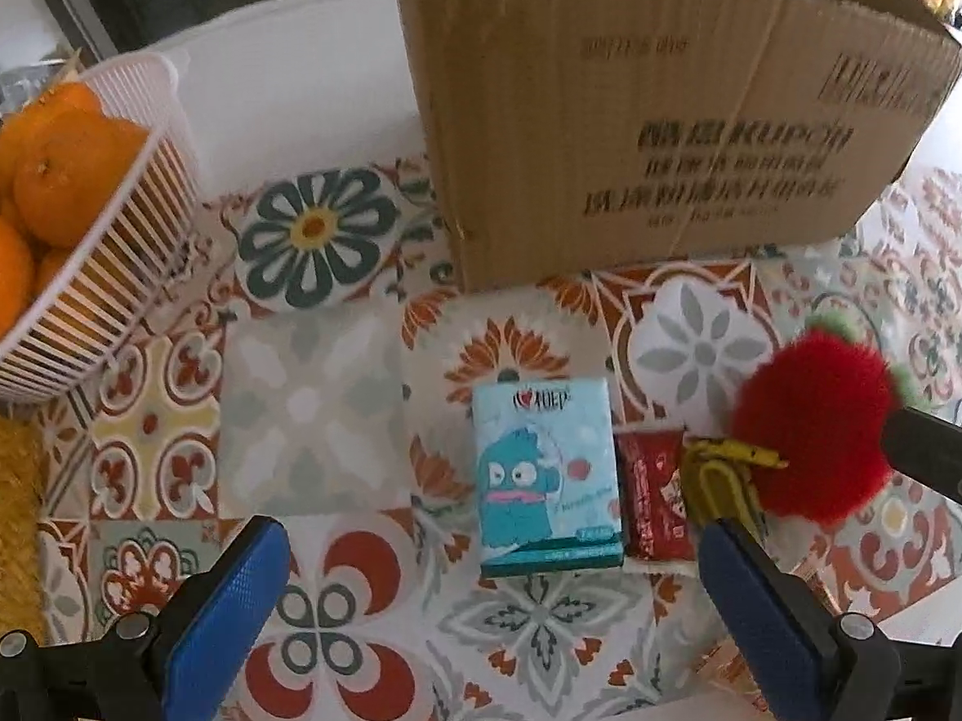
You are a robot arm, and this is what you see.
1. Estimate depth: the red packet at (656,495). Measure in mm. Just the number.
181
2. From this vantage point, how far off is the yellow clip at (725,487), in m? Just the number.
0.176
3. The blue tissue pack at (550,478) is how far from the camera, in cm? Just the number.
17.4
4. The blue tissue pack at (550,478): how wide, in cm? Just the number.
5.1
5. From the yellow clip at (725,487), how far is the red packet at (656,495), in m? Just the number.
0.028
